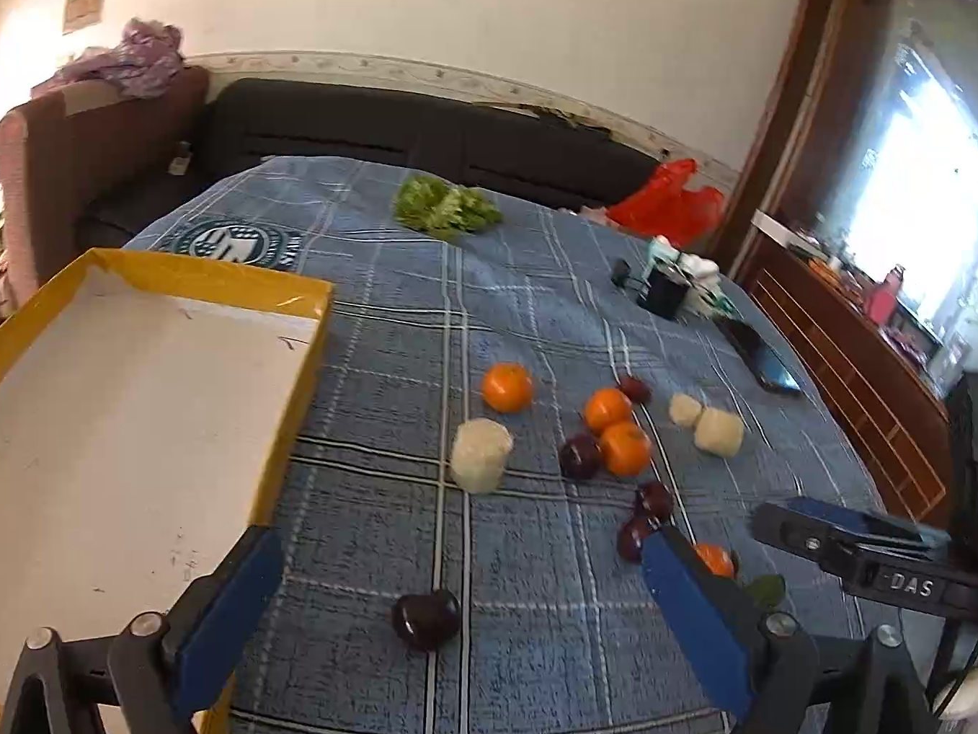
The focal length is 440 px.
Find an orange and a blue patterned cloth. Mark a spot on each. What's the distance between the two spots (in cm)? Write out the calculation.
Orange: at (623, 444), depth ≈ 27.1 cm
Blue patterned cloth: at (563, 724), depth ≈ 15.4 cm
Gap across the image ≈ 12.8 cm
Depth gap = 27.1 − 15.4 = 11.7 cm
Straight-line distance = √(gap across the image² + depth gap²) = √(12.8² + 11.7²) = 17.3 cm
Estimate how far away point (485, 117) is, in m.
1.315
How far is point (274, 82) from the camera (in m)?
1.214
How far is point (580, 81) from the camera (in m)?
1.350
